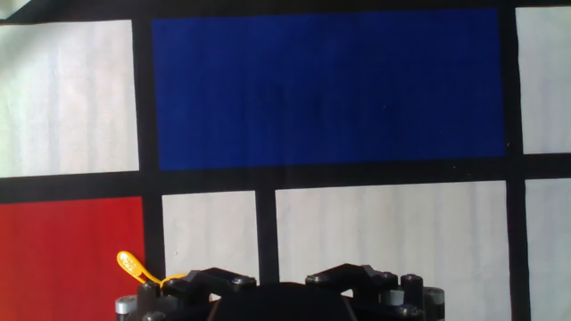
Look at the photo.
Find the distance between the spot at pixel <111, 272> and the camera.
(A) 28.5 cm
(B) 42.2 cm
B
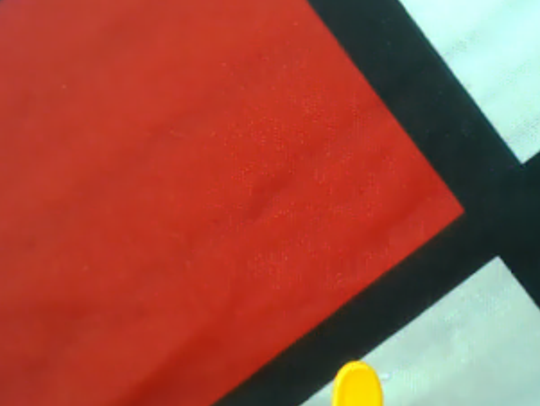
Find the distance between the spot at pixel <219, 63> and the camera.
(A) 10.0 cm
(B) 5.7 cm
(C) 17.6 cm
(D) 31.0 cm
D
